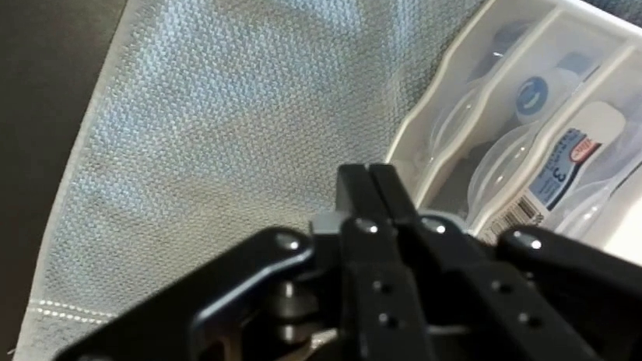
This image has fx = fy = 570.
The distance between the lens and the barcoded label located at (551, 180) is 29.1 cm.
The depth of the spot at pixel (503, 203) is 30.8 cm.
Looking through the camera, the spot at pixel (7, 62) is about 30.1 cm away.
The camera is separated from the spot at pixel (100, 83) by 32.2 cm.
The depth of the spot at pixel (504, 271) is 10.7 cm.
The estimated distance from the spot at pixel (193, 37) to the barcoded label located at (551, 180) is 20.6 cm.
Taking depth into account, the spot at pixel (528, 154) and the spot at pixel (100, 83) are 23.9 cm apart.
